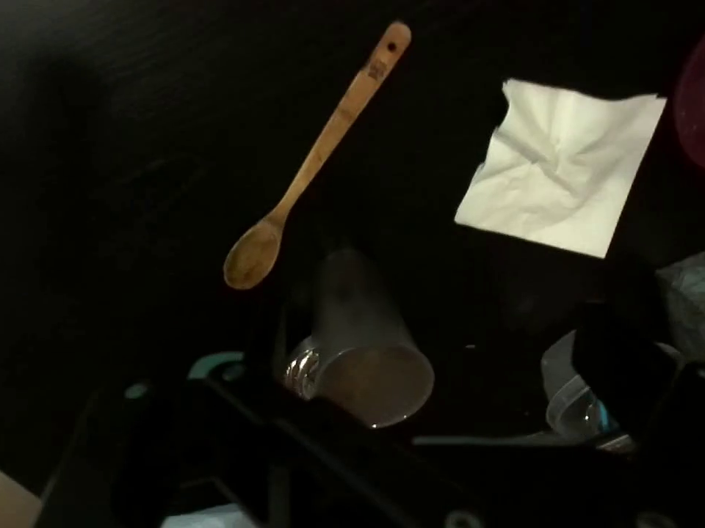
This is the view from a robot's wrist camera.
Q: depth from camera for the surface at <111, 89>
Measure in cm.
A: approx. 45.1 cm
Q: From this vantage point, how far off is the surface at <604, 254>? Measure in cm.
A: approx. 58.6 cm
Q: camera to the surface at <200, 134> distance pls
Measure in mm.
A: approx. 482 mm
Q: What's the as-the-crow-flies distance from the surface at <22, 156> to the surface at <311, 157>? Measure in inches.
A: approx. 10.2 in
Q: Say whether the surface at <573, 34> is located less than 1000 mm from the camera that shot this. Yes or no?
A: yes
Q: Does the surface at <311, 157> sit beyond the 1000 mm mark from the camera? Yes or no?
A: no
